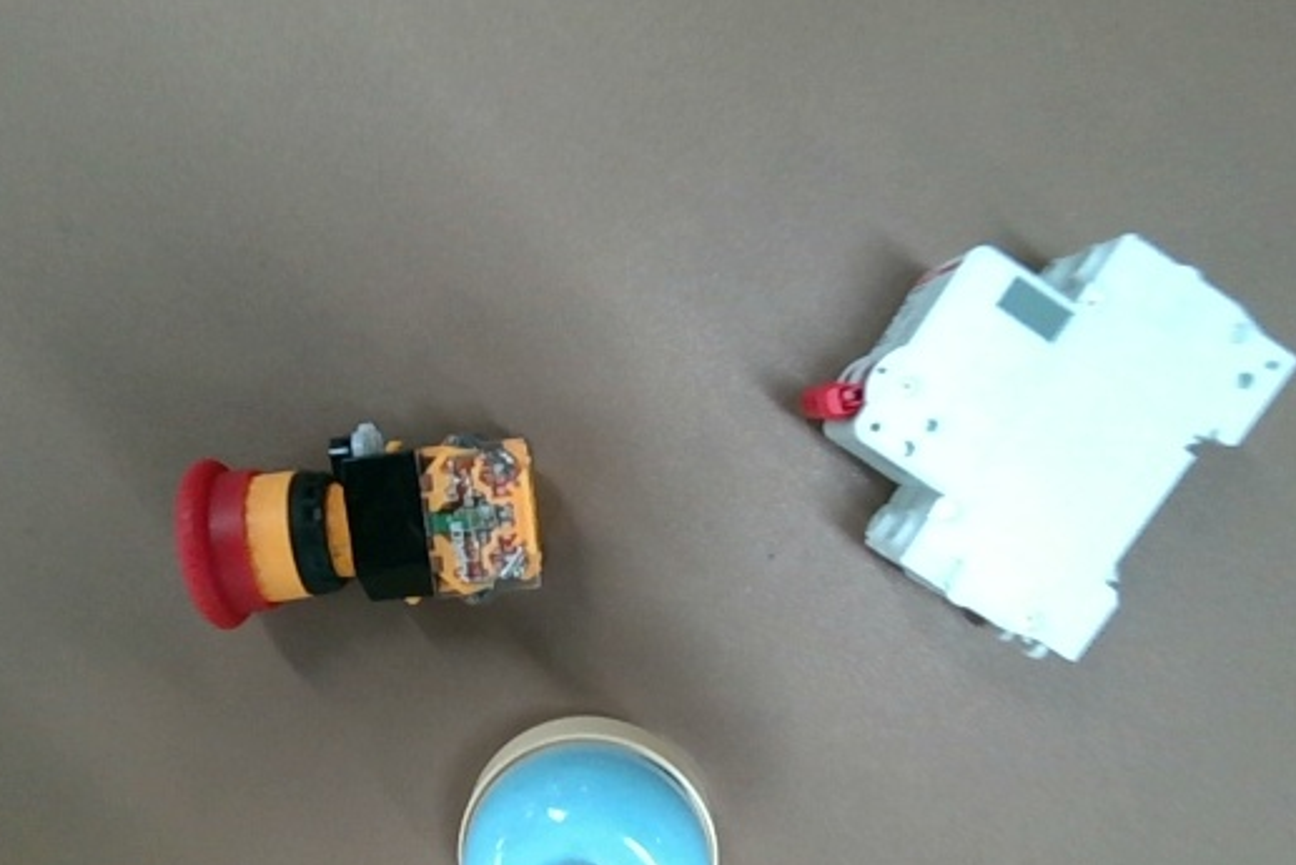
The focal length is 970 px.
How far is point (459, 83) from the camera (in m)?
0.219
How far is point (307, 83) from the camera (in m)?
0.221
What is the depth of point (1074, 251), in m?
0.219
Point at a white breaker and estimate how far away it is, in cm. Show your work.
Position in the image: (1039, 407)
Edge pixels: (915, 577), (1159, 252)
Apparent size = sqrt((1159 - 915)^2 + (577 - 252)^2) = 406 px
Actual size: about 7.8 cm
Depth = focal length * actual size / apparent size = 970 * 7.8 / 406 = 18.6 cm
